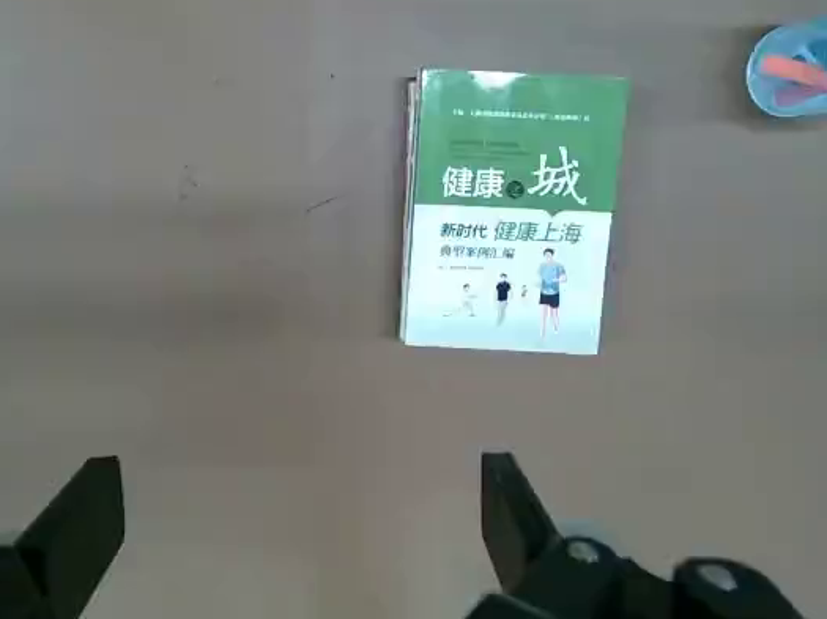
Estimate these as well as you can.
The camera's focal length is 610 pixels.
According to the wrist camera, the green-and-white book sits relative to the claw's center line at 4 centimeters up.
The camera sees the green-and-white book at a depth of 52 centimeters.
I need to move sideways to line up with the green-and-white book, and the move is 15 centimeters to the right.
